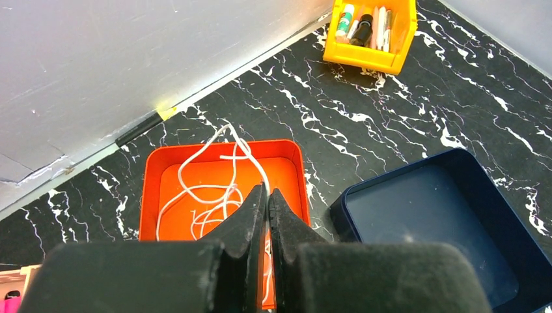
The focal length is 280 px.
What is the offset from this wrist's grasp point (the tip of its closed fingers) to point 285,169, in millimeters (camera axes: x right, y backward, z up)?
(22, -237, 3)

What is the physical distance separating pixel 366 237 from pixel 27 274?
0.35m

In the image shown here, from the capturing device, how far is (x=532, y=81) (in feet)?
1.53

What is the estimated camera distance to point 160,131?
408mm

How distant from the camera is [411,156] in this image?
40.4 cm

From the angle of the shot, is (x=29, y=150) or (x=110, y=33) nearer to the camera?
(x=110, y=33)

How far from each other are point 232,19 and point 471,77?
402 mm

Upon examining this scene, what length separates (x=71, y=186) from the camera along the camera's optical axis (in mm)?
370

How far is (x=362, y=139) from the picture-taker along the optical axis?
413 mm

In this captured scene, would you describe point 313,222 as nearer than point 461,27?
Yes

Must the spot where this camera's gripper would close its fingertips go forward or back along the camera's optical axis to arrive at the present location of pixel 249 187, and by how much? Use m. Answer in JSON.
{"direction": "forward", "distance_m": 0.225}

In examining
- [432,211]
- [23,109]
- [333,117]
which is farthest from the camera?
[333,117]

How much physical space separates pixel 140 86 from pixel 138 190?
5.49 inches

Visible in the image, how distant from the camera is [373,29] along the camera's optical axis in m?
0.48

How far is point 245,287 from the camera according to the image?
0.172 ft

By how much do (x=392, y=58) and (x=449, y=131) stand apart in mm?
141

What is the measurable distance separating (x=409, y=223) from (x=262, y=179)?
0.652 ft

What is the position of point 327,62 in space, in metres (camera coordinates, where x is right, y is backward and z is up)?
(0.094, -0.469, 0.160)

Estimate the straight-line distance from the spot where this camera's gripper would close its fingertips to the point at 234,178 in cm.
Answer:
23.1

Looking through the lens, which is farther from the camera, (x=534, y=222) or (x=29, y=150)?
(x=534, y=222)

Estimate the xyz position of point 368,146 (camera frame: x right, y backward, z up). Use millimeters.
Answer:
(141, -409, 19)

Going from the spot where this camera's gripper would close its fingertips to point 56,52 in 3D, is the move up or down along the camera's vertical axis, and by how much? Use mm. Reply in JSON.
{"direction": "up", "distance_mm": 125}

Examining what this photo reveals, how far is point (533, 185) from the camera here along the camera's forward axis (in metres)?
0.39

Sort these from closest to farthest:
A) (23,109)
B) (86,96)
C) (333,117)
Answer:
(23,109)
(86,96)
(333,117)

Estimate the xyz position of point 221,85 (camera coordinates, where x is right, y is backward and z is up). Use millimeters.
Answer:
(-77, -443, 116)

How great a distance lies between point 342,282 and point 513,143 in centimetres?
52.9

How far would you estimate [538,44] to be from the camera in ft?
1.63
